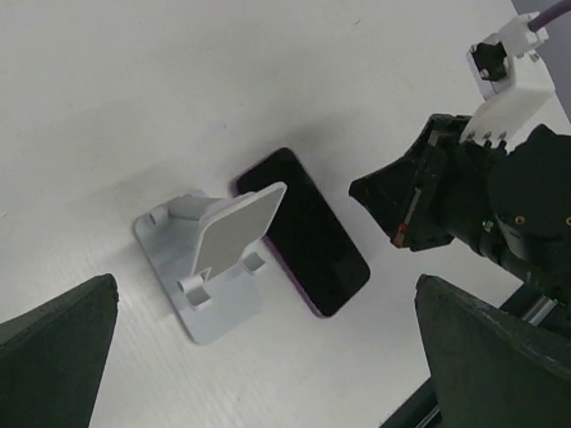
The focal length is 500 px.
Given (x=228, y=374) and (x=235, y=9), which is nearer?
(x=228, y=374)

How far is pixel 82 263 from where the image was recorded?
34.8 cm

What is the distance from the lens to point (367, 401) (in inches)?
17.38

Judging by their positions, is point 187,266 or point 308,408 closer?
point 187,266

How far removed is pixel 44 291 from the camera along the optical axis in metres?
0.332

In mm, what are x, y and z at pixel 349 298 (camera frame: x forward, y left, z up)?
(449, -57, -76)

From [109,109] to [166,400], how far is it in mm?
222

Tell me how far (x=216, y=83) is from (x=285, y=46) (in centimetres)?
8.7

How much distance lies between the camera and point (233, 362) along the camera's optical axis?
38.8cm

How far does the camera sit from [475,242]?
33.7 cm

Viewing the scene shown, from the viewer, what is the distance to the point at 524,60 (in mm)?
320

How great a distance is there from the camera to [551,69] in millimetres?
727

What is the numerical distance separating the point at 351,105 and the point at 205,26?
0.161m

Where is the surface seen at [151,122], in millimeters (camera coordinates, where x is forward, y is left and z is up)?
(395, 106, 73)

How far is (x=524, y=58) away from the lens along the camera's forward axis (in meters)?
0.320

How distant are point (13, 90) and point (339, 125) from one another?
28.2 cm

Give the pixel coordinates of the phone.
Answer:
(311, 234)

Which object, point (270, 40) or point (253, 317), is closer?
point (253, 317)
